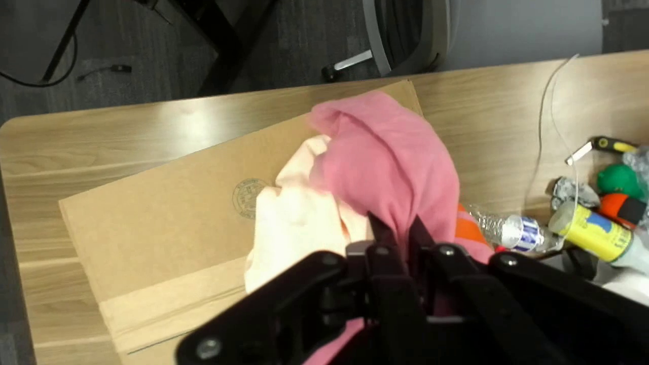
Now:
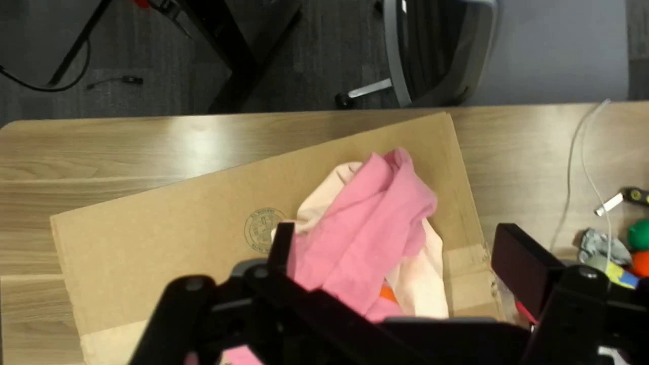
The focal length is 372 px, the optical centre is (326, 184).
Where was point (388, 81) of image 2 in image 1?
[370, 51]
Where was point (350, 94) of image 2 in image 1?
[336, 67]
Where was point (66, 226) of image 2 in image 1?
[73, 208]
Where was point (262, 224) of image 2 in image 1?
[248, 193]
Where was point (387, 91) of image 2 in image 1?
[371, 61]
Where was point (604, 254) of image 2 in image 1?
[574, 200]
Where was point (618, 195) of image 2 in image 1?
[588, 145]
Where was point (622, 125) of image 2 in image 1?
[590, 78]
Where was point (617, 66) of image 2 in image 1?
[590, 19]
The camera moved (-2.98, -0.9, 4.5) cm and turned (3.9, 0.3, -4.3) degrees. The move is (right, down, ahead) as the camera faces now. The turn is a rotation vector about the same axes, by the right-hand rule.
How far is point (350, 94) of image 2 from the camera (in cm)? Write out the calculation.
Match in image 1: (336, 67)
Lens distortion: small
Without the rotation = (336, 67) rotated by (-3.9, -0.3, 4.3) degrees = (342, 95)
Shift in x = 342 - 350 = -8 px, too small to triangulate
Depth by eye ≈ 132.7 cm
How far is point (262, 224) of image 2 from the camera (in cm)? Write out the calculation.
Match in image 1: (248, 193)
Lens distortion: small
Without the rotation = (248, 193) rotated by (-3.9, -0.3, 4.3) degrees = (244, 212)
Shift in x = 244 - 262 = -18 px
Pixels from centre = 244 - 326 = -82 px
Depth = (focal length × move right - pixels from centre × move ahead) / shift = (372 × (-2.98) - (-82) × 4.5) / (-18) = (-1108.56 - (-369)) / (-18) = -739.56 / (-18) = 41.1 cm
